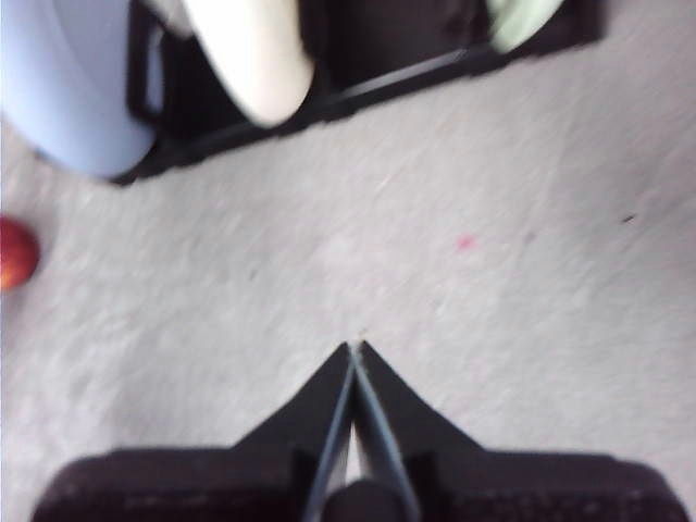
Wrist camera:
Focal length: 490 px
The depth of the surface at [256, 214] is 38cm.
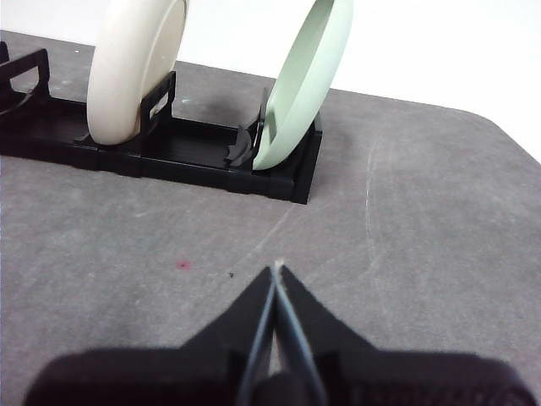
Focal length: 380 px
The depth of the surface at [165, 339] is 23cm.
